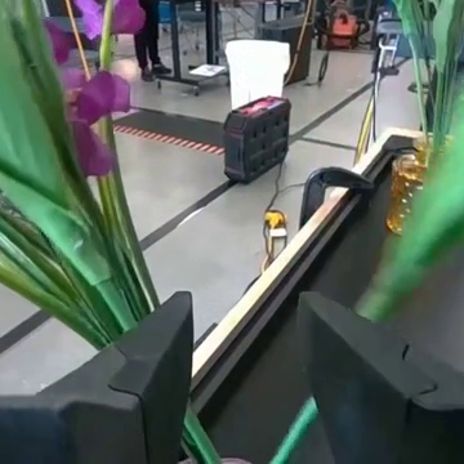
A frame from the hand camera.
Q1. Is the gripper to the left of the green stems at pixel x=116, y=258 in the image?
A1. No.

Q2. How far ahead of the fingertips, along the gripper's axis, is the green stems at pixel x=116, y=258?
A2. 2 cm.

